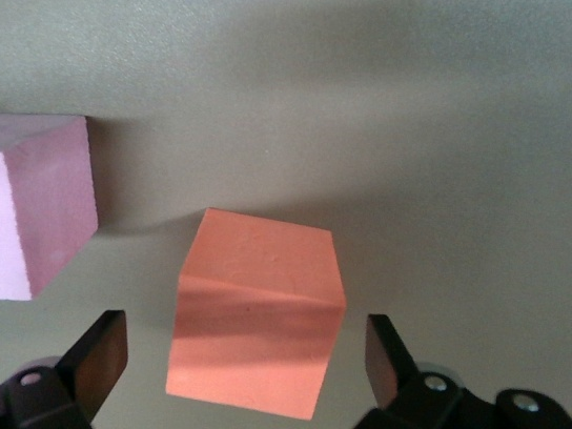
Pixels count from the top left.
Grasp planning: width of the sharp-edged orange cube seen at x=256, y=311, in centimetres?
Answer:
6.1 cm.
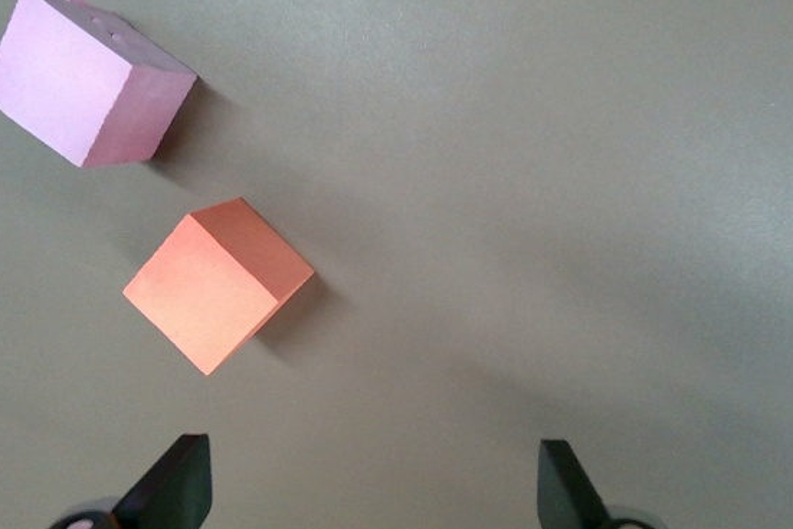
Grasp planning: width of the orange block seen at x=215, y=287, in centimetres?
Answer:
8.0 cm.
